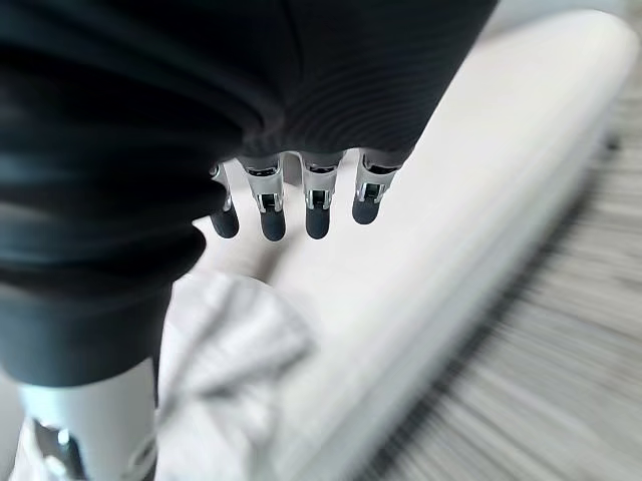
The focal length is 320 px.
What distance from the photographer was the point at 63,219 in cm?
4.4

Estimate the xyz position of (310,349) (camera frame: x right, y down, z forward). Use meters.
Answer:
(0.006, 0.113, 0.383)

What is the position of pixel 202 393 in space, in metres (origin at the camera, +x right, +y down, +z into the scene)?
(-0.102, 0.136, 0.313)

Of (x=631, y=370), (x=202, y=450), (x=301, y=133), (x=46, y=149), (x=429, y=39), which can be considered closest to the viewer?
(x=46, y=149)

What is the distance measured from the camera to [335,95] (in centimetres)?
7.2

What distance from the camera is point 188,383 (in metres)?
0.312

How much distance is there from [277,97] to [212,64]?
18mm

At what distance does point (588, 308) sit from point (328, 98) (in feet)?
2.501

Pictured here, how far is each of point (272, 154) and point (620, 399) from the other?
68.0 centimetres

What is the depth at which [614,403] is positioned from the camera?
48.6 centimetres

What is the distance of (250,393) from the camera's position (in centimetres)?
32.8

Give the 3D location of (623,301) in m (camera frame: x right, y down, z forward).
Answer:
(0.587, 0.084, 0.581)

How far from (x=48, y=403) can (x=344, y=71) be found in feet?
0.287

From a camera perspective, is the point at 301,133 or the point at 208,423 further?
the point at 208,423

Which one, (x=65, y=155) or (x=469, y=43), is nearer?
(x=65, y=155)

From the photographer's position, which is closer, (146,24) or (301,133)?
(146,24)

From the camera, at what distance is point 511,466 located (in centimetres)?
49.5

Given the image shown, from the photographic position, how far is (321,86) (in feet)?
0.225

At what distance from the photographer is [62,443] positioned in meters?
0.080

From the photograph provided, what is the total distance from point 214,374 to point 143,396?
25.9cm

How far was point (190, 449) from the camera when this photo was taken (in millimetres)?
305

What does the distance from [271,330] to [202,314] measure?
0.080 m

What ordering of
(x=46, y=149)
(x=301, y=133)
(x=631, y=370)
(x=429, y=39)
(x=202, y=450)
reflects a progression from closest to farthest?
1. (x=46, y=149)
2. (x=429, y=39)
3. (x=301, y=133)
4. (x=202, y=450)
5. (x=631, y=370)
